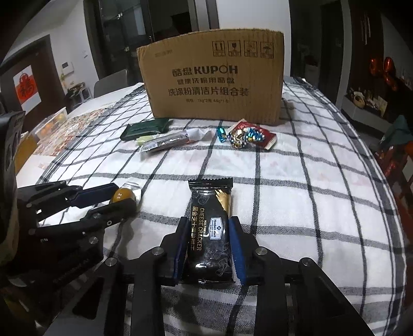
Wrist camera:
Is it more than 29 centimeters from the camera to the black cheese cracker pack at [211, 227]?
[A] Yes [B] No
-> [B]
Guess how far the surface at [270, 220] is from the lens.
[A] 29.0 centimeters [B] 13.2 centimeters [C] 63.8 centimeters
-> [B]
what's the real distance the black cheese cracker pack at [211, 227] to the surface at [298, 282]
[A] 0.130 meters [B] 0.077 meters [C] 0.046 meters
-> [B]
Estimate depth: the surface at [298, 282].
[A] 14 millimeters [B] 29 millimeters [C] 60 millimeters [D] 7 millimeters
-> [C]
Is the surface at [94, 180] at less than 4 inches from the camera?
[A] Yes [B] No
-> [B]
